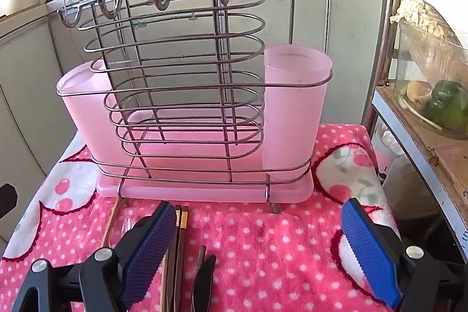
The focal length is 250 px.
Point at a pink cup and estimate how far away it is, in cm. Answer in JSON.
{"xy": [293, 110], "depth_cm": 20.4}
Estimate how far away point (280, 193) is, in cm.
25.8
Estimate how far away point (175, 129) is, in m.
0.331
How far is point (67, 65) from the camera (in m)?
0.843
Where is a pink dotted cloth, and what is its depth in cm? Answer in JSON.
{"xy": [290, 294], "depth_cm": 19.8}
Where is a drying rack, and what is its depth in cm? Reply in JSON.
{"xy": [184, 141], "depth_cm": 30.8}
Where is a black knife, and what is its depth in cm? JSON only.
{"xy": [202, 287], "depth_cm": 20.1}
